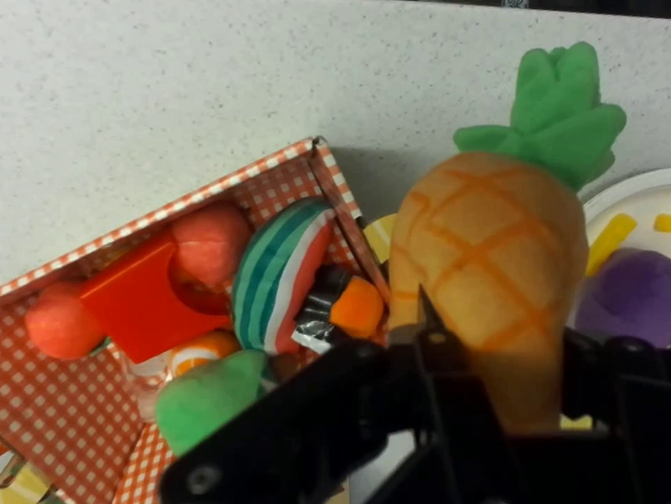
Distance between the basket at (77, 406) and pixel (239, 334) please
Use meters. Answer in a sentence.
A string stretched from the basket at (77, 406) to pixel (239, 334) would measure 0.140 meters.
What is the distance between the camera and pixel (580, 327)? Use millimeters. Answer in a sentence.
Pixel (580, 327) sits 361 millimeters from the camera.
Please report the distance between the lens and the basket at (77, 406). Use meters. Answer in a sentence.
The depth of the basket at (77, 406) is 0.390 meters.
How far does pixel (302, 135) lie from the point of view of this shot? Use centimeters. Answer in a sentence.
Seen from the camera, pixel (302, 135) lies at a depth of 35.2 centimeters.
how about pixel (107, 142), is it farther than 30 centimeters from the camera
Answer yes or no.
Yes
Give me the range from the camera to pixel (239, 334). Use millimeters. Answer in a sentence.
In this image, the depth of pixel (239, 334) is roughly 359 millimeters.
